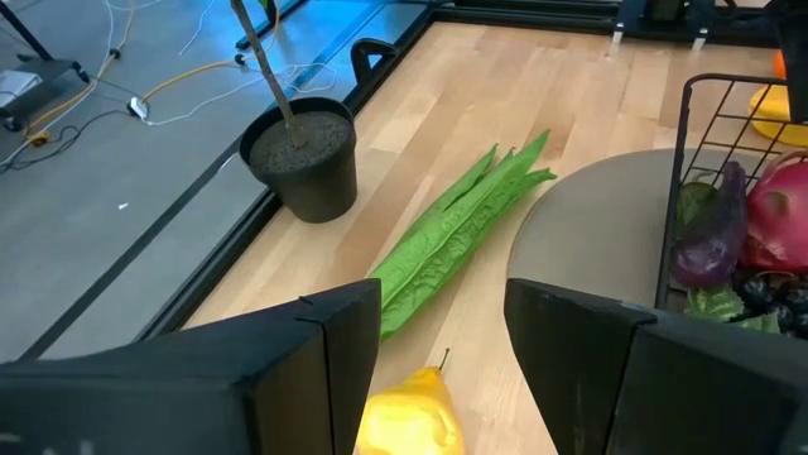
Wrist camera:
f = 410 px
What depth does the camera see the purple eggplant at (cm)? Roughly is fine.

Roughly 31 cm.

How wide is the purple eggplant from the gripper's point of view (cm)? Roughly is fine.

Roughly 4 cm.

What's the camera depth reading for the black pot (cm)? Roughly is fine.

Roughly 45 cm.

